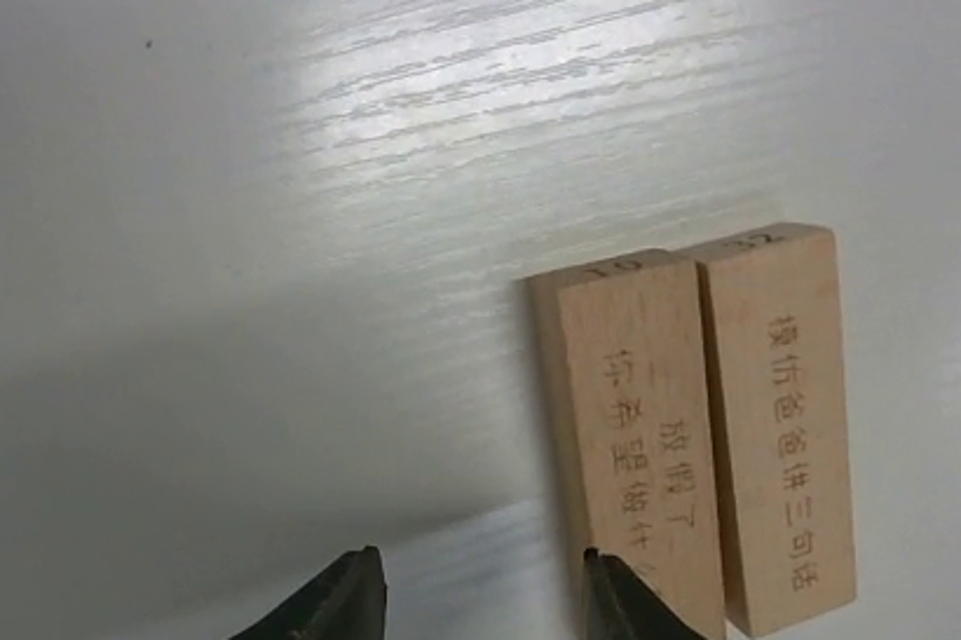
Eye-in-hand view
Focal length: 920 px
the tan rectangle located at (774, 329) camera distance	158 mm
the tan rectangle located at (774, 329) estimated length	75 mm
